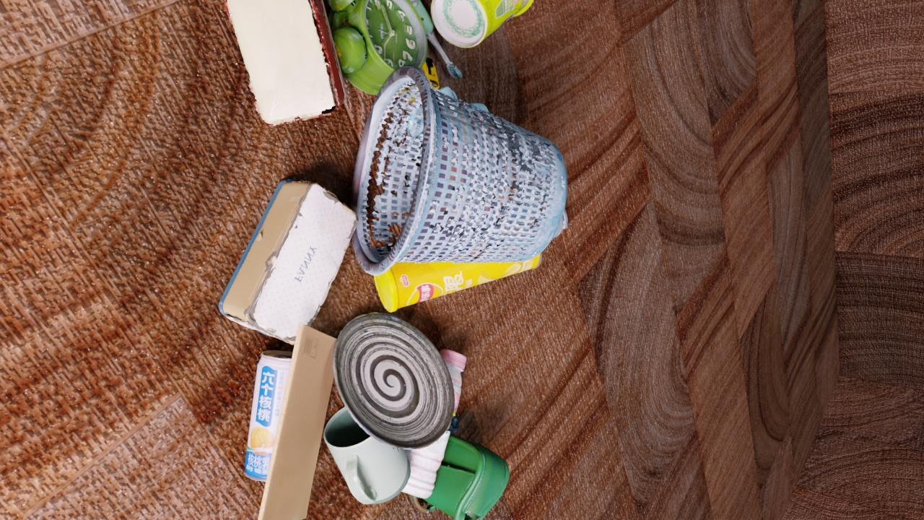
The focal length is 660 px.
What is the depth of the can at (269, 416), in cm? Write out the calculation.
Edge pixels: (277, 350), (250, 479)
True span ≈ 14.5 cm
Apparent span = √((277 − 250)² + (479 − 350)²) = 132 px
Depth = focal length × true span / apparent span = 660 × 14.5 / 132 = 72.5 cm
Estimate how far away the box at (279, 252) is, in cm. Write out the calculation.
Edge pixels: (325, 188), (254, 330)
True span ≈ 17.4 cm
Apparent span = √((325 − 254)² + (330 − 188)²) = 159 px
Depth = focal length × true span / apparent span = 660 × 17.4 / 159 = 72.2 cm
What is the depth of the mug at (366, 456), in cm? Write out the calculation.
Edge pixels: (324, 427), (405, 485)
True span ≈ 12.2 cm
Apparent span = √((405 − 324)² + (485 − 427)²) = 100 px
Depth = focal length × true span / apparent span = 660 × 12.2 / 100 = 80.5 cm
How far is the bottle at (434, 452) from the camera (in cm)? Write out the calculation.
Edge pixels: (458, 352), (413, 496)
True span ≈ 20.7 cm
Apparent span = √((458 − 413)² + (496 − 352)²) = 151 px
Depth = focal length × true span / apparent span = 660 × 20.7 / 151 = 90.5 cm
